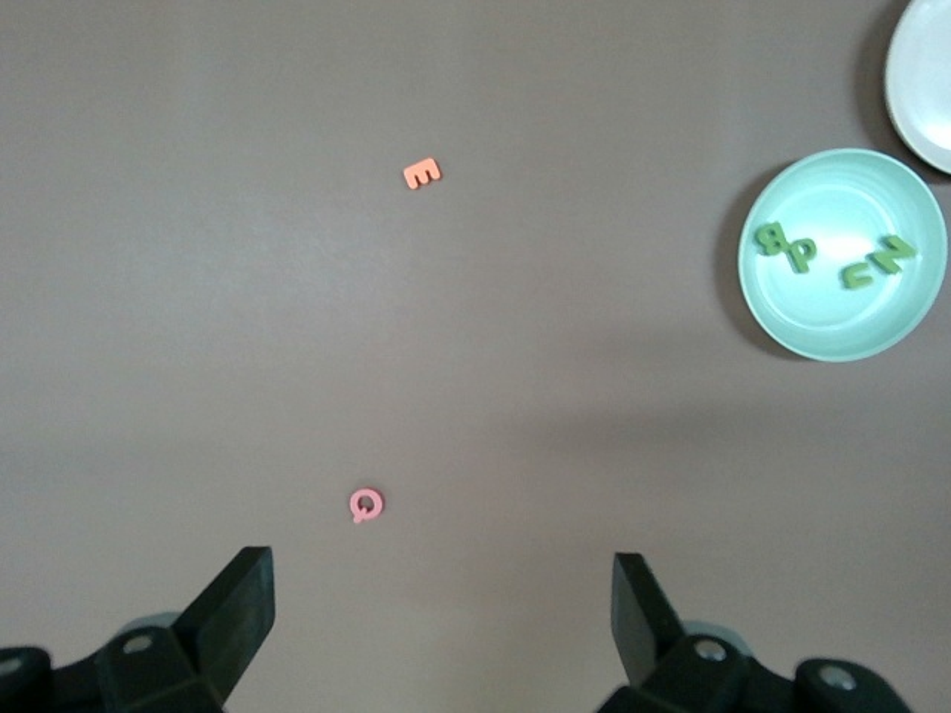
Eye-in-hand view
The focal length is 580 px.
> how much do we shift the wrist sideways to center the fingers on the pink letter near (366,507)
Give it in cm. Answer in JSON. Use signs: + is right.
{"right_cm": -10.7}
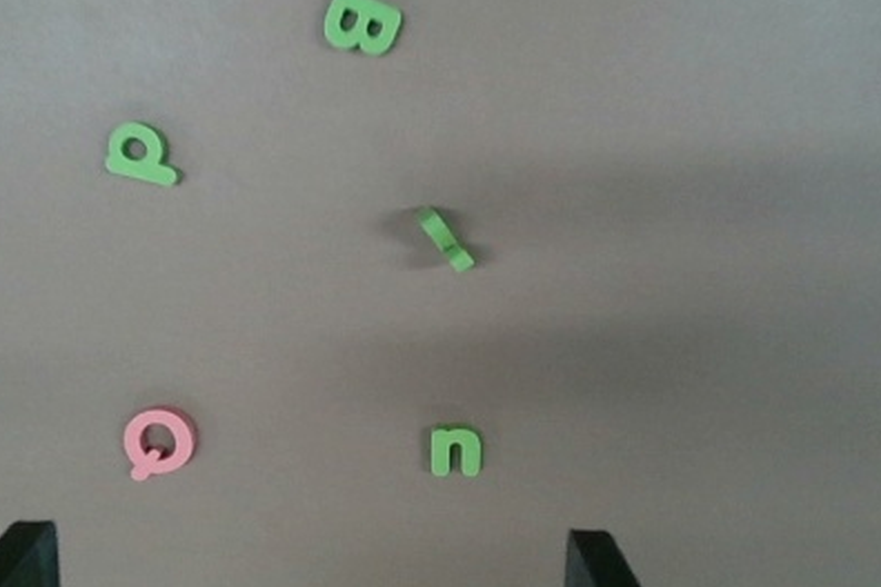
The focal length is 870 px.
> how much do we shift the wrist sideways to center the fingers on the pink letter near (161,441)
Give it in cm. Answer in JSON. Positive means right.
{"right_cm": -8.9}
